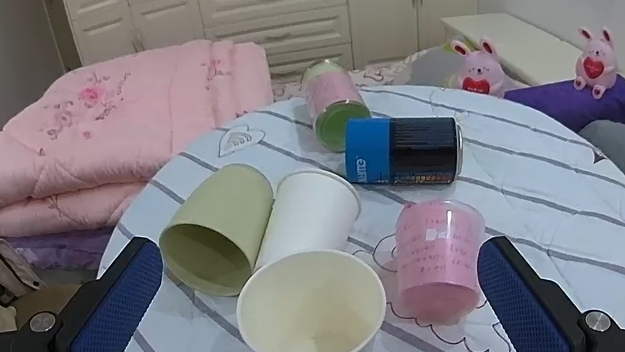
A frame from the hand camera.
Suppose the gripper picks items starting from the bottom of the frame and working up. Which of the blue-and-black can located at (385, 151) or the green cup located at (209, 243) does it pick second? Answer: the blue-and-black can
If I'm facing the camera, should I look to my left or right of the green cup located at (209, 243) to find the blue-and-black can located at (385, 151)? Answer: left
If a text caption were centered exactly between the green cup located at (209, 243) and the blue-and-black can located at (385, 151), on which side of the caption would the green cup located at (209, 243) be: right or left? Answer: left
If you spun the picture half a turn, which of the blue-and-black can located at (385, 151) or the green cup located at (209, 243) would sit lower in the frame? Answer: the blue-and-black can
